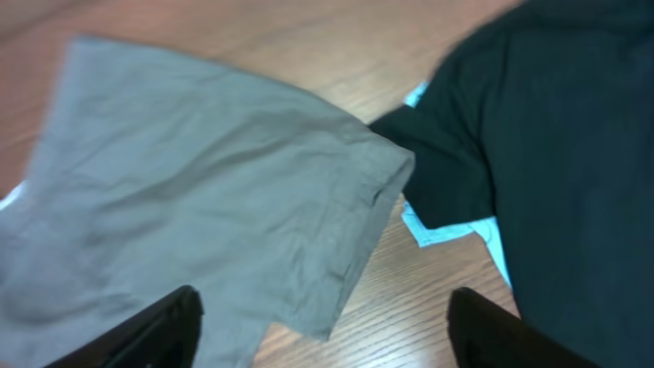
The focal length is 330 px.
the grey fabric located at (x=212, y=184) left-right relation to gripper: left
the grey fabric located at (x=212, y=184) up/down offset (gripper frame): down: 4.7 in
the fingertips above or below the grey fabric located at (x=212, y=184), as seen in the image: below
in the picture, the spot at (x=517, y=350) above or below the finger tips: below
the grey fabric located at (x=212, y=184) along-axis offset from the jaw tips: 13.3 in
